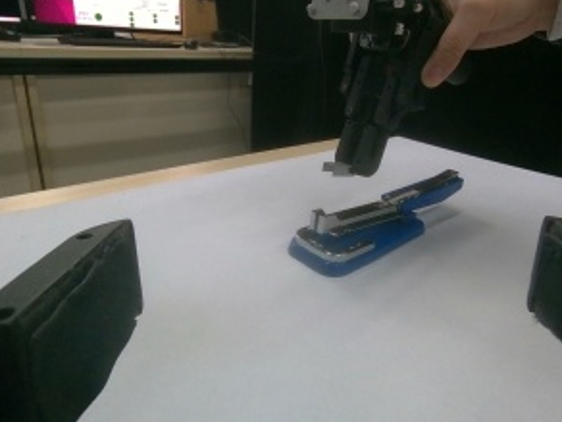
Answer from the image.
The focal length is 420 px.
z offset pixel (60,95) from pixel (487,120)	21 inches
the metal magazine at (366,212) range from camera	14 inches
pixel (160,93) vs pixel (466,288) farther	pixel (160,93)
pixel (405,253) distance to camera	14 inches
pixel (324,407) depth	8 inches
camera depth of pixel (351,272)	13 inches
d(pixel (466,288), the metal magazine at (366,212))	4 inches
